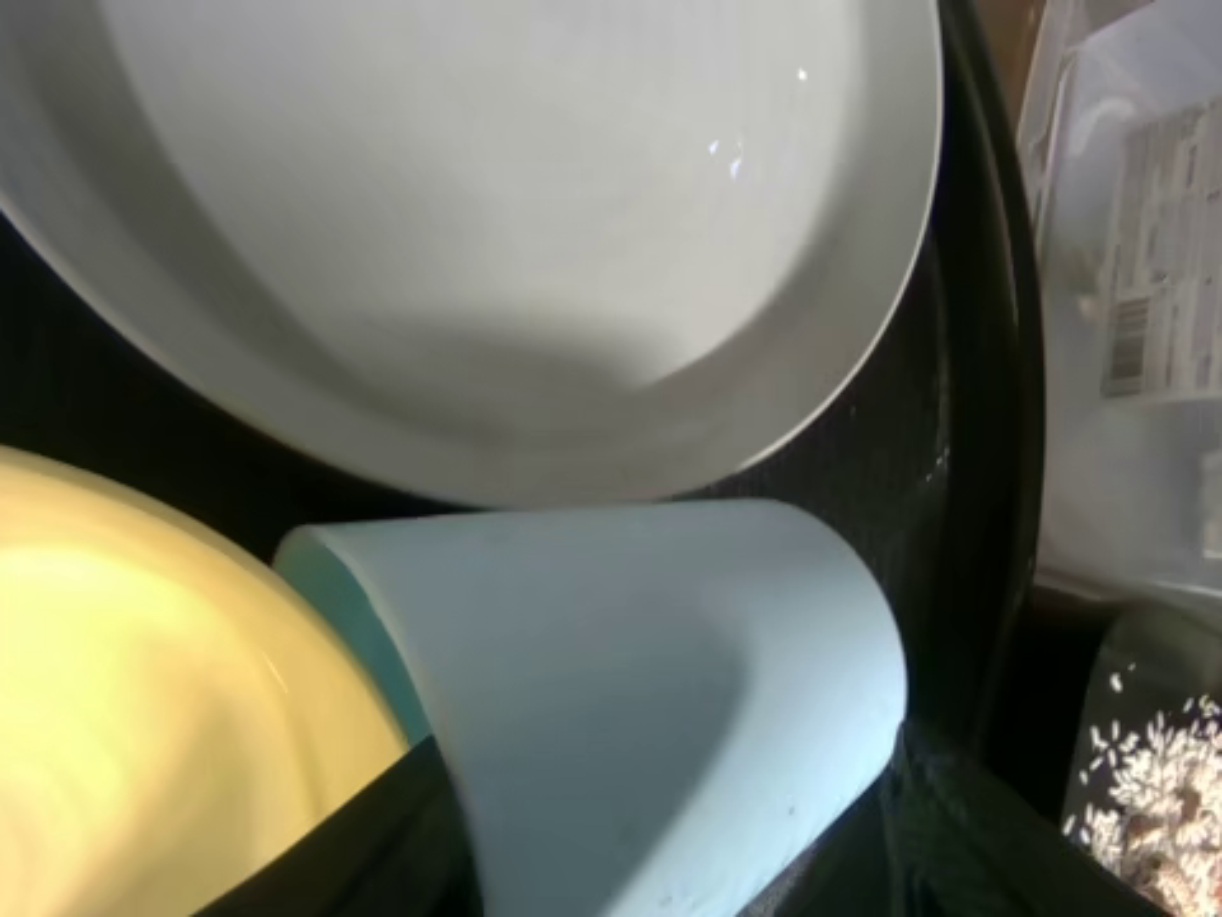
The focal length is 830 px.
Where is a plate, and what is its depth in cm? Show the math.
Location: (502, 238)
Edge pixels: (39, 252), (915, 252)
Size in pixels = 915 − 39 = 876 px
Actual size ≈ 16.0 cm
Distance = focal length × actual size ÷ size in pixels = 830 × 16.0 ÷ 876 = 15.2 cm
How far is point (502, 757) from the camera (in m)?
0.08
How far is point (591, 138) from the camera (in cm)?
16.7
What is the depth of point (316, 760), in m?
0.10
